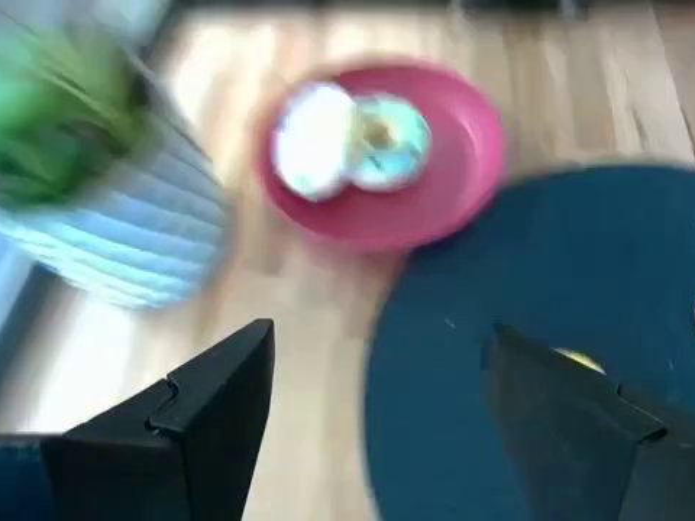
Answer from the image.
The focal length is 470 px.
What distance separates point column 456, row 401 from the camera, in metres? 0.309 metres.
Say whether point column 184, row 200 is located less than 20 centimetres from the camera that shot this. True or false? False.
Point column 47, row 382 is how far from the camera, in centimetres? 34.8 centimetres.
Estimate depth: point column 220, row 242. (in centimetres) 37.1 centimetres.
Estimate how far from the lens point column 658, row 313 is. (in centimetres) 32.2 centimetres.
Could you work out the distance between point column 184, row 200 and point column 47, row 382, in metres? 0.182 metres.
